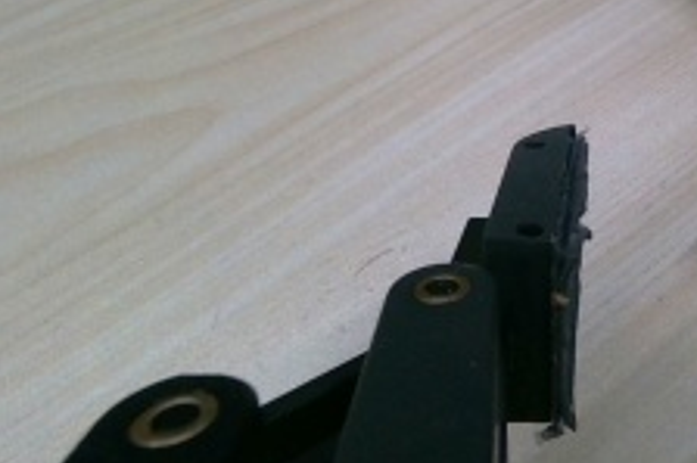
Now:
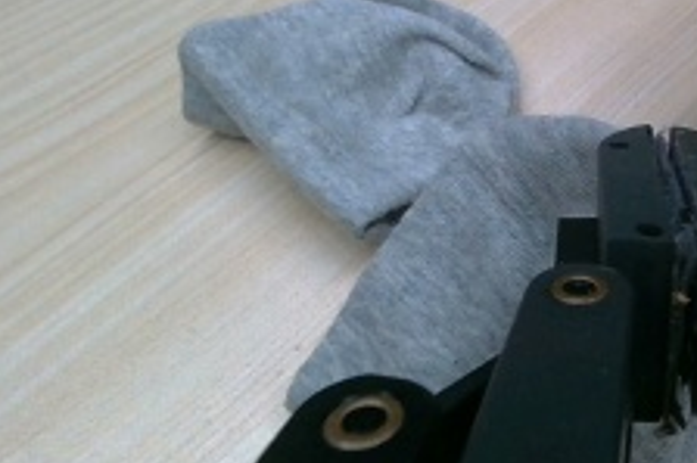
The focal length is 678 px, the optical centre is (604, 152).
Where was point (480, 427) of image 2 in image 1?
on the gripper
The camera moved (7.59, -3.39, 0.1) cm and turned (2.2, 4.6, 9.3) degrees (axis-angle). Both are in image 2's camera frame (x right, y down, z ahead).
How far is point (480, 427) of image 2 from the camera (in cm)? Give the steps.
In image 1: it moves with the camera, so can't triangulate
Depth: about 5.3 cm
